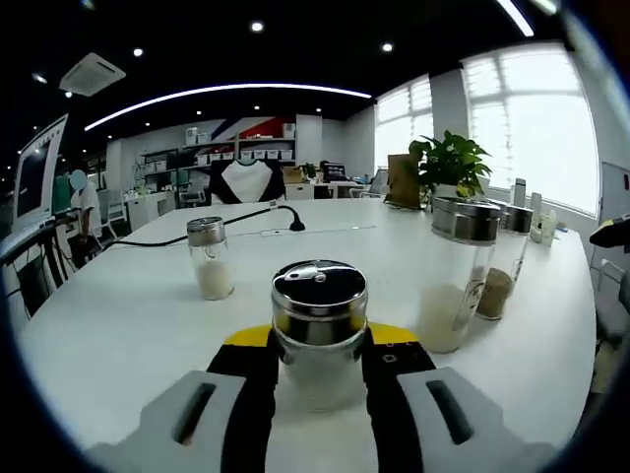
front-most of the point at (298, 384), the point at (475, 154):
The point at (298, 384)
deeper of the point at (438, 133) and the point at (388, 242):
The point at (438, 133)
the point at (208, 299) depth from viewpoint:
0.203 m
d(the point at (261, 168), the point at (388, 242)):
1.041 m
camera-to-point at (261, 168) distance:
1.209 m
